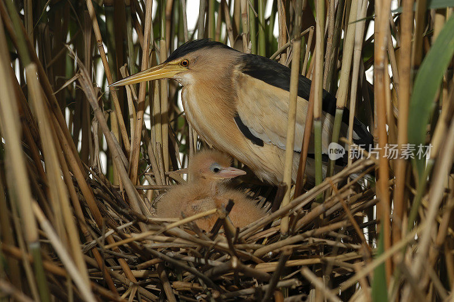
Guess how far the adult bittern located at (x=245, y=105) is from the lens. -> 23.4 in
